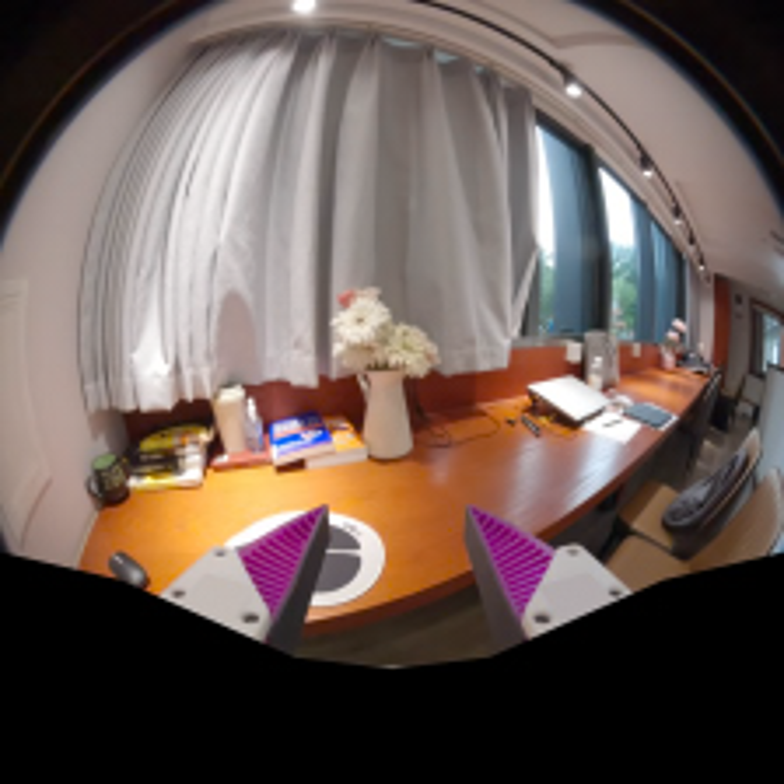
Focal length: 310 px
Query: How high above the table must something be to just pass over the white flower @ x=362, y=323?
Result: roughly 14.5 in
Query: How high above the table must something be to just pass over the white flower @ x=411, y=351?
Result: roughly 12.1 in
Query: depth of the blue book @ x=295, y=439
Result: roughly 28.1 in
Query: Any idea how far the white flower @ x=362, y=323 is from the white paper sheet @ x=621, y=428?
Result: roughly 36.6 in
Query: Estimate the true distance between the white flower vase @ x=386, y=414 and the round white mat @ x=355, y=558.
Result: roughly 14.2 in
